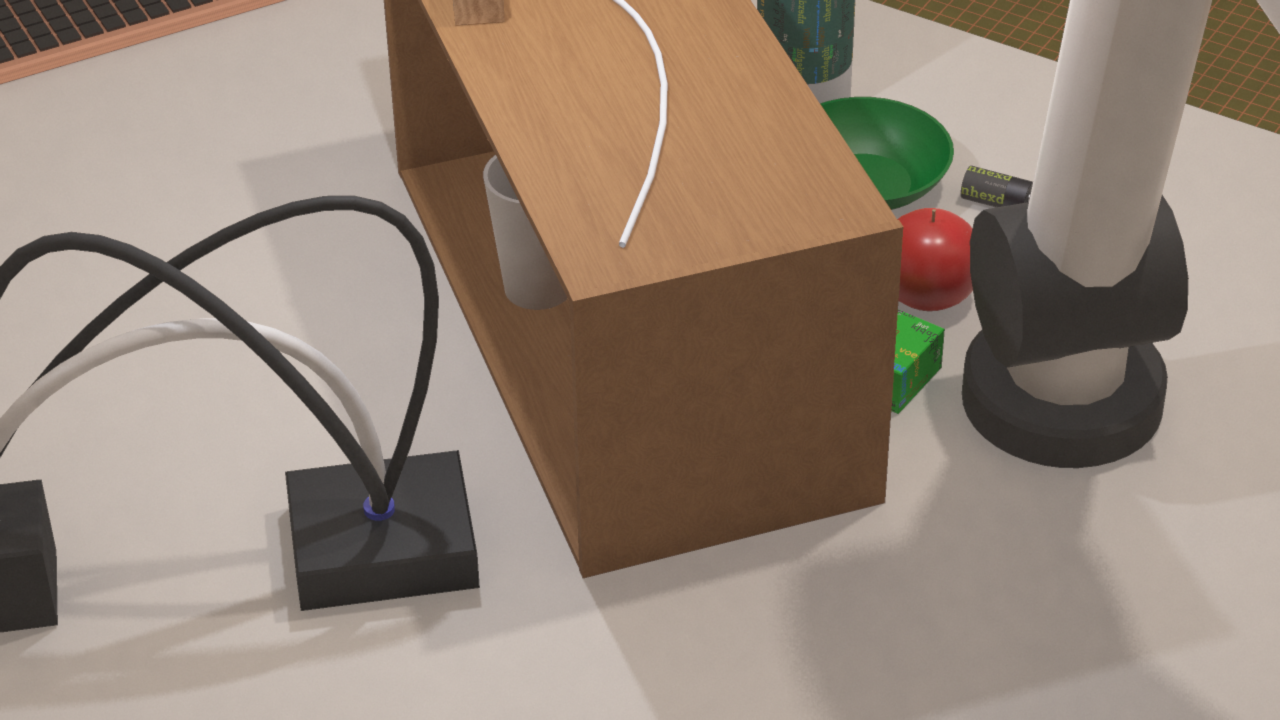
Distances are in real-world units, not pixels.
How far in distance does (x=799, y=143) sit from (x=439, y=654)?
15.63 inches

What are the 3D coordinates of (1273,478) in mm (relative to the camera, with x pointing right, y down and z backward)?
(427, 80, -1869)

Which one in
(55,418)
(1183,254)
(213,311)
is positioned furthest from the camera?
(55,418)

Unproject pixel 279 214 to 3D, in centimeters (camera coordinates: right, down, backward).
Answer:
(-21.9, -8.9, -168.8)

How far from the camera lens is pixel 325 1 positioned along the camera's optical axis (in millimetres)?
2317

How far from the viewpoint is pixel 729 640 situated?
1762 millimetres

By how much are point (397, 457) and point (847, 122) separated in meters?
0.541

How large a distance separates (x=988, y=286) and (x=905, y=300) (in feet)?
0.431

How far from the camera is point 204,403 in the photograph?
193.8cm

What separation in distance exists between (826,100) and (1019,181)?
178 millimetres

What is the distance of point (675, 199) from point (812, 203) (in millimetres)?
85

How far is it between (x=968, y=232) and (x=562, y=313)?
11.66 inches

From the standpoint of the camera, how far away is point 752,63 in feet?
6.021

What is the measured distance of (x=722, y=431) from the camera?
69.36 inches

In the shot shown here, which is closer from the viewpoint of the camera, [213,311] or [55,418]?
[213,311]

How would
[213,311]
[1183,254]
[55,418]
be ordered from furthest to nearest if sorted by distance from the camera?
1. [55,418]
2. [1183,254]
3. [213,311]

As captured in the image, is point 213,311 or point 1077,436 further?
point 1077,436

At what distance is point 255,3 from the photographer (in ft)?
7.557

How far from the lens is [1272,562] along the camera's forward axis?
1.810 meters

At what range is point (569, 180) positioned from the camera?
174.1 cm

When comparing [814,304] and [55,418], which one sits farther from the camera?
[55,418]

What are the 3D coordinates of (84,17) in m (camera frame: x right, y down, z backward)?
(-0.455, -0.281, -2.273)

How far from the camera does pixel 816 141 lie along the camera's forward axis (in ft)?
5.804
